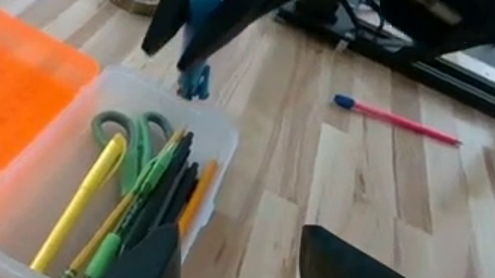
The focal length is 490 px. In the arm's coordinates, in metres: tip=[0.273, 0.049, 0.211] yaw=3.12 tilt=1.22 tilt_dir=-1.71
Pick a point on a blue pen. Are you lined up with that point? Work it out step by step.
Blue pen: at (204, 5)
Going straight down, the gripper lands: below the picture
Gap right in the picture ≈ -0.012 m
Gap up in the picture ≈ 0.118 m
Picture right, in the arm's axes = (cos(yaw), sin(yaw)) = (cos(3.12), sin(3.12)) = (-1.000, 0.022)
Picture up, in the arm's axes = (-sin(yaw), cos(yaw)) = (-0.022, -1.000)
Move = gap right × picture right + gap up × picture up = -0.012 × (-1.000, 0.022) + 0.118 × (-0.022, -1.000) = (0.009, -0.118) m
New position = tip + move = (0.273, 0.049) + (0.009, -0.118) = (0.282, -0.069) m
Length of the move = √(0.009² + (-0.118)²) = 0.118 m
Lined up (within 0.02 m)? 0.118 ≥ 0.02, so no
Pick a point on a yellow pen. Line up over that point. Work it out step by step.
Yellow pen: at (74, 207)
Going straight down, the gripper lands: below the picture
Gap right in the picture ≈ -0.050 m
Gap up in the picture ≈ 0.169 m
Picture right, in the arm's axes = (cos(yaw), sin(yaw)) = (cos(3.12), sin(3.12)) = (-1.000, 0.022)
Picture up, in the arm's axes = (-sin(yaw), cos(yaw)) = (-0.022, -1.000)
Move = gap right × picture right + gap up × picture up = -0.050 × (-1.000, 0.022) + 0.169 × (-0.022, -1.000) = (0.046, -0.170) m
New position = tip + move = (0.273, 0.049) + (0.046, -0.170) = (0.319, -0.121) m
Length of the move = √(0.046² + (-0.170)²) = 0.176 m
Lined up before the move (within 0.02 m)? 0.176 ≥ 0.02, so no
